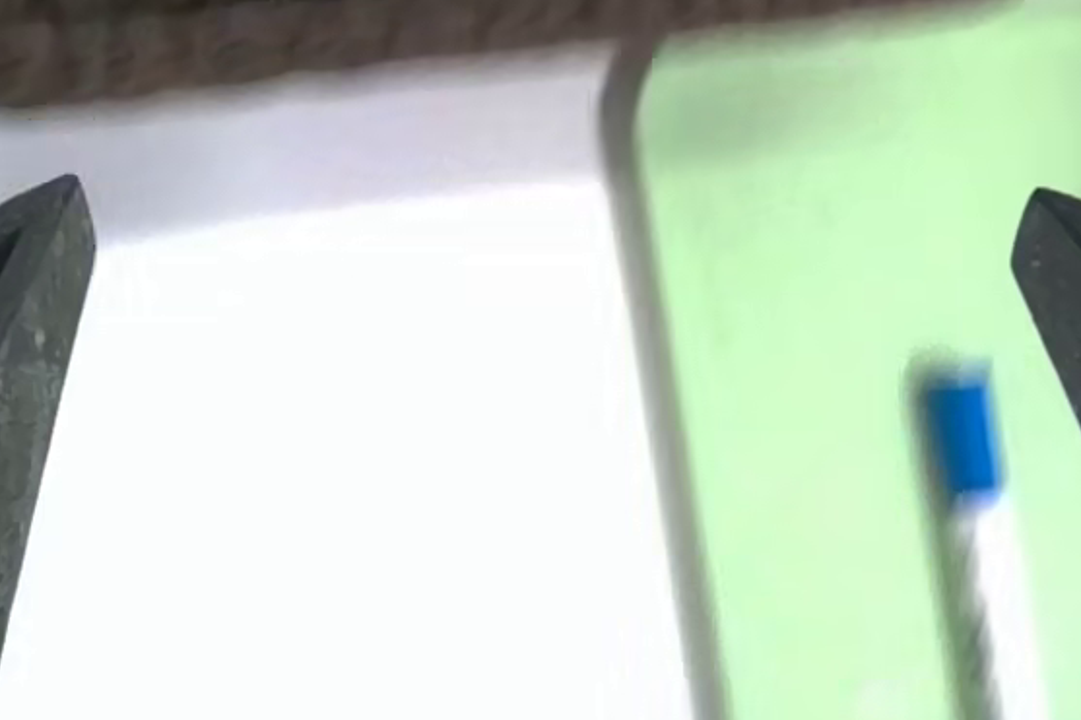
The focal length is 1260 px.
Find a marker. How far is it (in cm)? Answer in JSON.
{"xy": [1004, 664], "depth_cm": 34.5}
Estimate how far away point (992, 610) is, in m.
0.35
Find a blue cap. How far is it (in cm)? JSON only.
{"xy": [953, 389], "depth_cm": 36.2}
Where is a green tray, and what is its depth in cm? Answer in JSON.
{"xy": [841, 150], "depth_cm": 38.5}
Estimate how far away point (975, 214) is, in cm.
38.4
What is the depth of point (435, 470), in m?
0.36
